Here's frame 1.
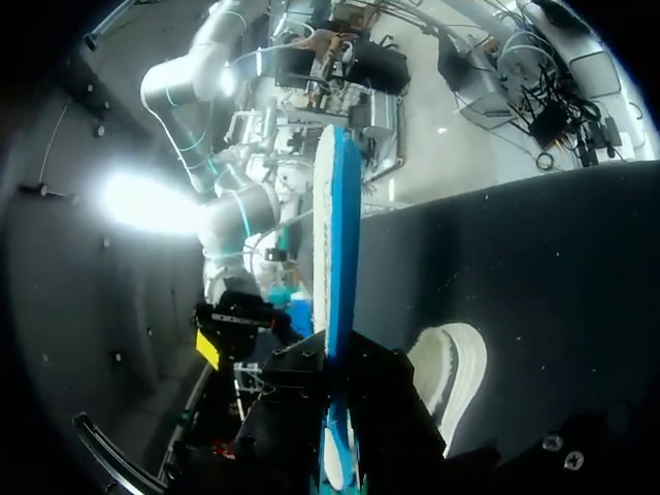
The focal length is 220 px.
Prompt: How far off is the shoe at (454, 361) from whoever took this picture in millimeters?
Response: 161 mm

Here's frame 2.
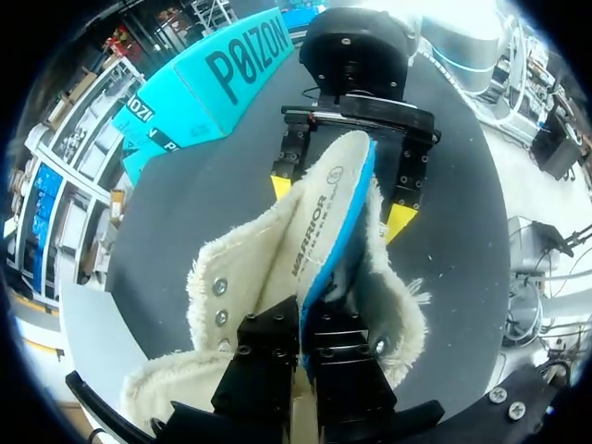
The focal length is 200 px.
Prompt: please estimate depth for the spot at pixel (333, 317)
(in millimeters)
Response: 86 mm

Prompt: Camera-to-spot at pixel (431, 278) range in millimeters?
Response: 136 mm

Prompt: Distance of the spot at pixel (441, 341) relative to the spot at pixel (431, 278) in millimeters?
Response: 59 mm

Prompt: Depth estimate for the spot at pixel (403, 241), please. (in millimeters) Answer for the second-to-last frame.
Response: 345 mm

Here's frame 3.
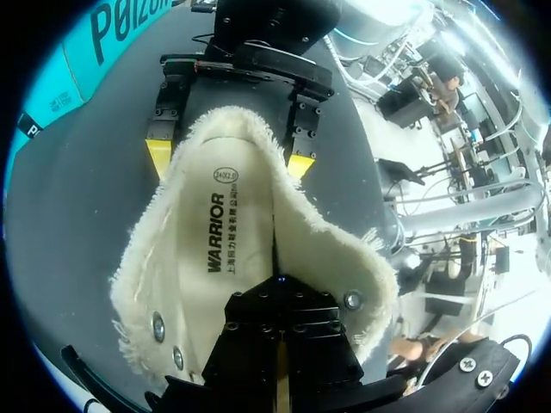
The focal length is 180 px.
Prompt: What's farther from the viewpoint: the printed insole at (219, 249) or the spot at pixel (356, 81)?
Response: the spot at pixel (356, 81)

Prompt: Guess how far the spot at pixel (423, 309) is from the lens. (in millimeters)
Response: 1407 mm

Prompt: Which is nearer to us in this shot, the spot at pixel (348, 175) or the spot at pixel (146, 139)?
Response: the spot at pixel (146, 139)

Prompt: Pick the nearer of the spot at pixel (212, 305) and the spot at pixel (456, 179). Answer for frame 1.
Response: the spot at pixel (212, 305)

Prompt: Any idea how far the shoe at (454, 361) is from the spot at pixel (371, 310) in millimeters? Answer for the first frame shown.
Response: 288 mm

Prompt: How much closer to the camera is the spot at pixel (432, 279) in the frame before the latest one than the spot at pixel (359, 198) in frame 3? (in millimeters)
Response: 61 mm

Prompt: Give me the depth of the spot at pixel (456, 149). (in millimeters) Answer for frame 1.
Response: 1048 mm

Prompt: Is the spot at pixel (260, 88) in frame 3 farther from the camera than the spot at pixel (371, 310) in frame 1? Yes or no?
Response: no

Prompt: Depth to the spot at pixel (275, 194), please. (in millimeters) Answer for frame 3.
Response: 113 mm

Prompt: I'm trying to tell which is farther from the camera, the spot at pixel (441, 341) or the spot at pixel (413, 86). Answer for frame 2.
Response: the spot at pixel (413, 86)

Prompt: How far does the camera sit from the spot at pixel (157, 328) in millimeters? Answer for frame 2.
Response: 190 mm

